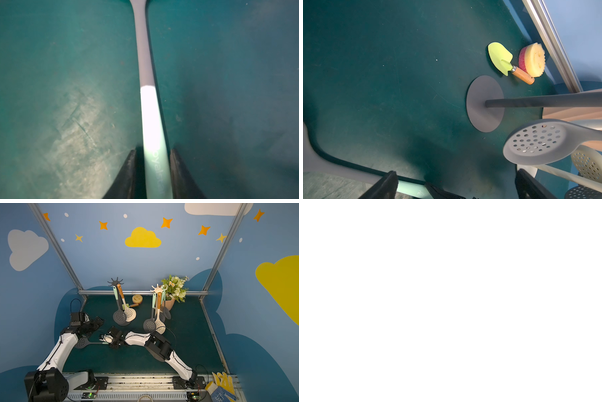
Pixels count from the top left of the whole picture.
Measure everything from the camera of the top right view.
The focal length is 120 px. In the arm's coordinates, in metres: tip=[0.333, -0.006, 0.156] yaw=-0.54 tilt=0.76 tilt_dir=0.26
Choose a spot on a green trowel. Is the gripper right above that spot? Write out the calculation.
Green trowel: at (500, 57)
Going straight down, the gripper lands at: (413, 138)
Error right in the picture ≈ 0.229 m
Error up in the picture ≈ 0.184 m
Picture right, in the arm's axes = (cos(yaw), sin(yaw)) = (cos(-0.54), sin(-0.54)) = (0.858, -0.514)
Picture up, in the arm's axes = (-sin(yaw), cos(yaw)) = (0.514, 0.858)
Move = error right × picture right + error up × picture up = 0.229 × (0.858, -0.514) + 0.184 × (0.514, 0.858) = (0.291, 0.040) m
New position = tip + move = (0.333, -0.006) + (0.291, 0.040) = (0.624, 0.034) m
Distance to move = √(0.291² + 0.040²) = 0.294 m
Lined up (within 0.02 m)? 0.294 ≥ 0.02, so no
